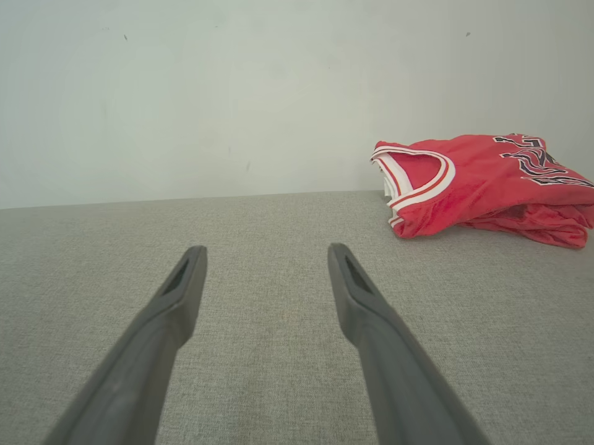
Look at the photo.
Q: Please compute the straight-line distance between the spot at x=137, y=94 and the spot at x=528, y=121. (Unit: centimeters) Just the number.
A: 73.9
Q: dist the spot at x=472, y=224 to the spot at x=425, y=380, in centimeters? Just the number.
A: 32.4
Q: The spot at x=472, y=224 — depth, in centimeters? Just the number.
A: 34.0
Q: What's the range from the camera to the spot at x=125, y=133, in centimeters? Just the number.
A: 60.7
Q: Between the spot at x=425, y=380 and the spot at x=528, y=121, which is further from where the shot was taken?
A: spot at x=528, y=121
